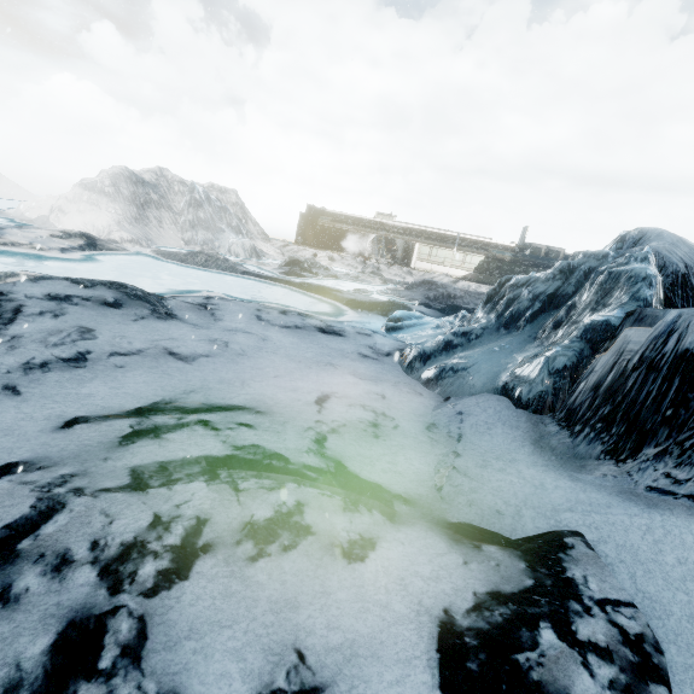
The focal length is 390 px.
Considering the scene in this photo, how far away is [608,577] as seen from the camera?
4.03m

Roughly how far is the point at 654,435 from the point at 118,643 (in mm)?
6696

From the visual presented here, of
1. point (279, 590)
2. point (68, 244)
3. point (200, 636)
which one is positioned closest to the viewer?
point (200, 636)

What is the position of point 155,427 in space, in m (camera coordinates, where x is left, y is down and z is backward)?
(2.79, 1.16, -5.53)

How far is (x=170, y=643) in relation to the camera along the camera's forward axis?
110 inches

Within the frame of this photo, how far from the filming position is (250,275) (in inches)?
901

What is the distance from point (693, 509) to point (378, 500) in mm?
3677

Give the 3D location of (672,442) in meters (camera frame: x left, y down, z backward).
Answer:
(-4.42, 1.29, -5.43)

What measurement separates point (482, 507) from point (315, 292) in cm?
1740

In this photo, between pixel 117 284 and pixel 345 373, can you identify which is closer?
pixel 345 373

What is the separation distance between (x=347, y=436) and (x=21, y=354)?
6233 mm

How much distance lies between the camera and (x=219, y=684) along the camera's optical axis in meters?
2.65

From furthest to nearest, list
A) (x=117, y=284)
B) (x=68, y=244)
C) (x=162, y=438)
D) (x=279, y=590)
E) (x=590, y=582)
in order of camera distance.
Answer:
(x=68, y=244) > (x=117, y=284) > (x=162, y=438) > (x=590, y=582) > (x=279, y=590)

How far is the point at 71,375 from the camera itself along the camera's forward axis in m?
6.88

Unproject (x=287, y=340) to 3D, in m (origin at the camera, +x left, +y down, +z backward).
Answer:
(1.82, -0.20, -11.75)

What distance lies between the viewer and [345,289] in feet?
89.9

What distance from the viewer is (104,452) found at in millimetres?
4776

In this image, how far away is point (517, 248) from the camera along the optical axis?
42176 millimetres

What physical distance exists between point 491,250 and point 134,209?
3386 cm

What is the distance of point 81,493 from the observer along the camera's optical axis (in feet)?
12.9

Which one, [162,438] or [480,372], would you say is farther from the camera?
[480,372]

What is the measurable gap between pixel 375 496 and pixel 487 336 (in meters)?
6.95

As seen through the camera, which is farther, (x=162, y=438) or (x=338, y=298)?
(x=338, y=298)
